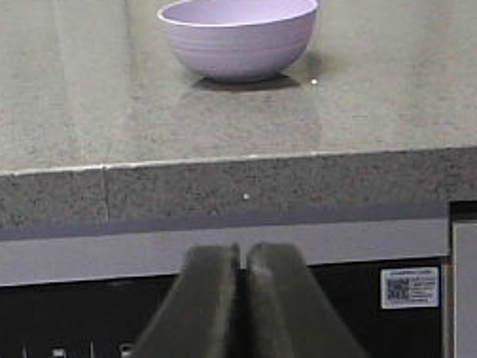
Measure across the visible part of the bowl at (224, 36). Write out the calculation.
Physical size ≈ 11.3 cm
Opposite edges: (167, 36), (309, 36)
Size in pixels = 309 - 167 = 142 px
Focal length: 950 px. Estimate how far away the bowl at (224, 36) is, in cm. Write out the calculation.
Distance from the camera = focal length × physical size / size in pixels = 950 × 11.3 / 142 = 75.6 cm
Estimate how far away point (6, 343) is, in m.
0.66
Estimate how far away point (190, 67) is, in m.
0.77
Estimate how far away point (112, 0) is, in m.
1.18
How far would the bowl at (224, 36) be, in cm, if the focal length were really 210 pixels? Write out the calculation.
Distance from the camera = focal length × physical size / size in pixels = 210 × 11.3 / 142 = 16.7 cm
